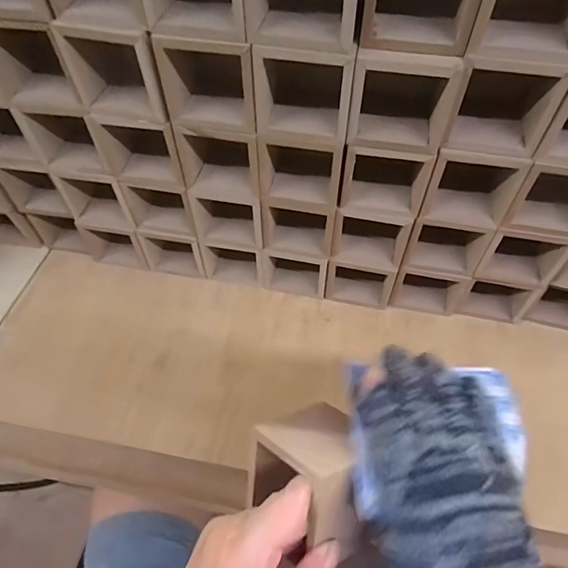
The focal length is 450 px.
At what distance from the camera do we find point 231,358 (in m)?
0.404

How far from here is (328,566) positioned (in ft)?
0.735

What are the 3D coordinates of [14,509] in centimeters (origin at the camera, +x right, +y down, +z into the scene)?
(-34.7, 29.1, 58.4)

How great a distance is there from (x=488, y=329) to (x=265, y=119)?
0.939 ft

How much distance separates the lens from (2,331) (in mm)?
429

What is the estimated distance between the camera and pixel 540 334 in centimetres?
41.9

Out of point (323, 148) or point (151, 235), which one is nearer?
point (323, 148)

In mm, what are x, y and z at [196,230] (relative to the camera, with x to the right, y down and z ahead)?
(-78, -48, 399)

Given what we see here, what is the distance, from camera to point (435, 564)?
204 millimetres

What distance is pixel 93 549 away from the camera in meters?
0.460

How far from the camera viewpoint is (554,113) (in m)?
0.265

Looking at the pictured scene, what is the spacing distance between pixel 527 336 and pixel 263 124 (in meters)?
0.314

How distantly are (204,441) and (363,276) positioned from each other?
229mm

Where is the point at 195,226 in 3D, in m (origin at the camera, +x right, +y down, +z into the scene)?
(-0.078, -0.051, 0.395)

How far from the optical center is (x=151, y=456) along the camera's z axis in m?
0.355

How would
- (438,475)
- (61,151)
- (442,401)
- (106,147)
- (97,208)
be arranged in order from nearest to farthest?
(438,475) → (442,401) → (106,147) → (61,151) → (97,208)

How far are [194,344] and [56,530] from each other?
1.190ft

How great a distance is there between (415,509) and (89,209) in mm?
379

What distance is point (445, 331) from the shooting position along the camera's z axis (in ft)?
1.383

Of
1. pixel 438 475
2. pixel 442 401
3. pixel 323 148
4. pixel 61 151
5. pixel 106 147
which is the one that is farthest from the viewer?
pixel 61 151

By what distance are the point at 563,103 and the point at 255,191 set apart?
0.691 feet

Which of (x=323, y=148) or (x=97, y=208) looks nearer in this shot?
(x=323, y=148)
